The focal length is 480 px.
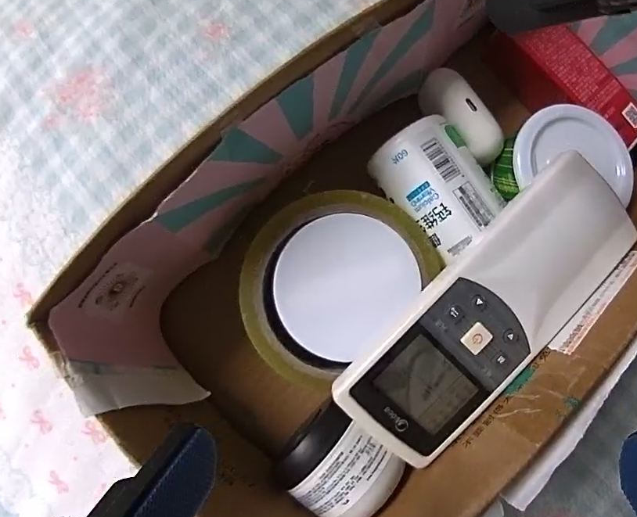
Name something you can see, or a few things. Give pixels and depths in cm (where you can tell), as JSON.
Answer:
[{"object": "checked floral cover", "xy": [29, 72]}, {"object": "white-lidded jar", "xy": [573, 146], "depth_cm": 19.7}, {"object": "white lid", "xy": [334, 283], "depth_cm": 20.9}, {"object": "dark-capped bottle", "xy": [342, 472], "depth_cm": 19.2}, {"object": "cardboard box", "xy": [433, 511], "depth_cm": 16.5}, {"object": "white remote control", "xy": [491, 314], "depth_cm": 18.6}]

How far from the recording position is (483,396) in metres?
0.186

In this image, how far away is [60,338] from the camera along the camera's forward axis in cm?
16.4

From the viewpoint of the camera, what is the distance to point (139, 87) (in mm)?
283

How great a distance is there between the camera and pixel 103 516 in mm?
75

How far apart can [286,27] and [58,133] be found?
164 mm

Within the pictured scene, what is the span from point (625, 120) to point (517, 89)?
6.1 centimetres

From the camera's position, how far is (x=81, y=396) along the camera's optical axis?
156 millimetres

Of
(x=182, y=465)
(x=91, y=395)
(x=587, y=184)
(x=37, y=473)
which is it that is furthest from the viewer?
(x=37, y=473)

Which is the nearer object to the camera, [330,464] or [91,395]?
[91,395]

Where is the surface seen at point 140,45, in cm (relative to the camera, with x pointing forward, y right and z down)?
(28.7, -12.6, -14.3)

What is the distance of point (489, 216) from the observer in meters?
0.205

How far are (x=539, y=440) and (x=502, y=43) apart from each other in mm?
192

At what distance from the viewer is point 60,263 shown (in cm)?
26.9

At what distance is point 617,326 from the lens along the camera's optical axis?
159 mm

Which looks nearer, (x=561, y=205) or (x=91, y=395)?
(x=91, y=395)

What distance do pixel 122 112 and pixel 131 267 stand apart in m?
0.142

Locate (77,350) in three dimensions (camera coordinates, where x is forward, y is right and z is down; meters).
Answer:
(0.172, -0.097, 0.033)
